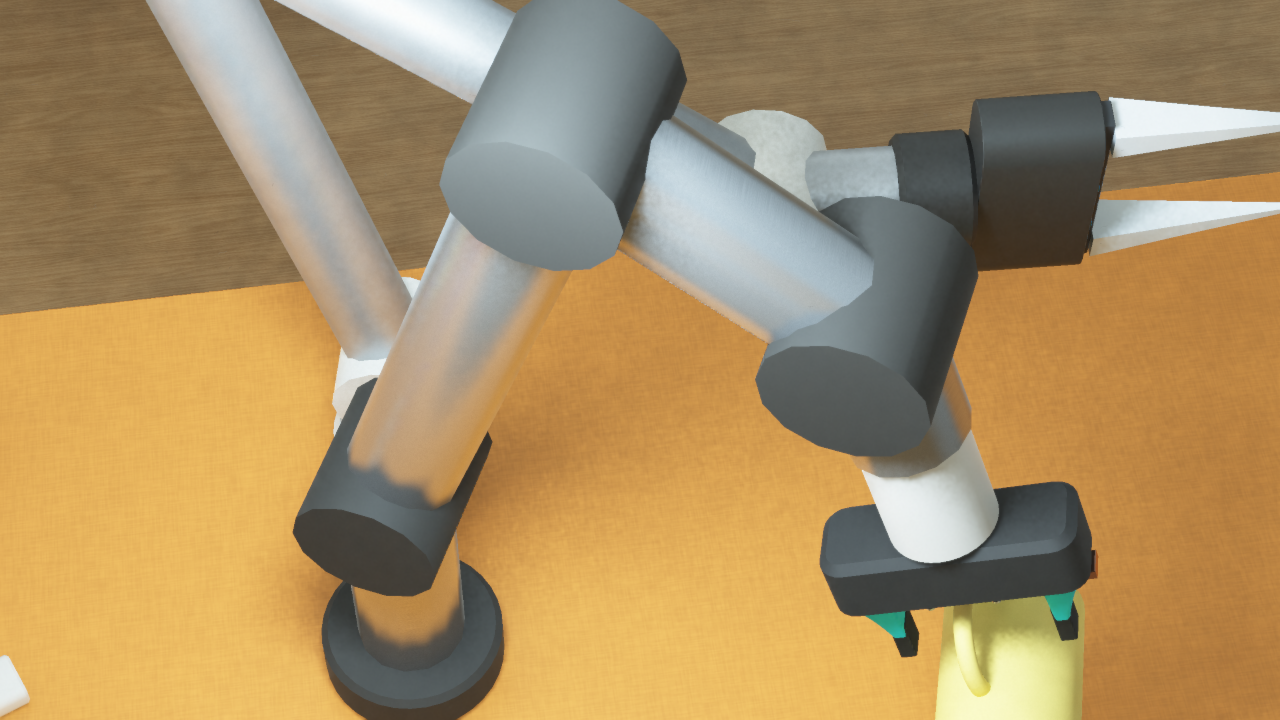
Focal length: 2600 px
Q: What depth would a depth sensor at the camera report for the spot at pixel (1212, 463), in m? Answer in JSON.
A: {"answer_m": 1.67}
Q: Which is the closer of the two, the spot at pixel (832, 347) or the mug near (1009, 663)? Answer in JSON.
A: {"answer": "spot at pixel (832, 347)"}
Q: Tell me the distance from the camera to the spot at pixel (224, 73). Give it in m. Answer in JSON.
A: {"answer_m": 1.34}
